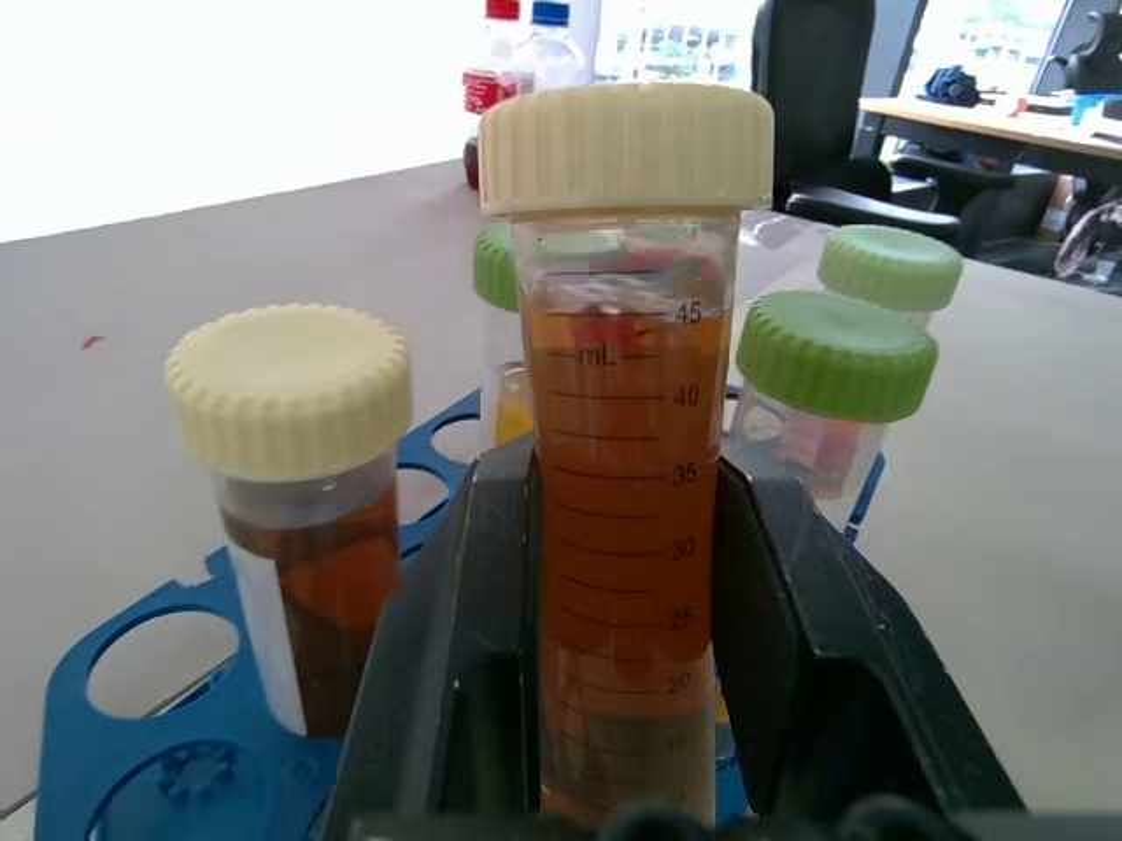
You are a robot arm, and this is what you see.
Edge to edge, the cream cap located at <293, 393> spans 3 centimeters.
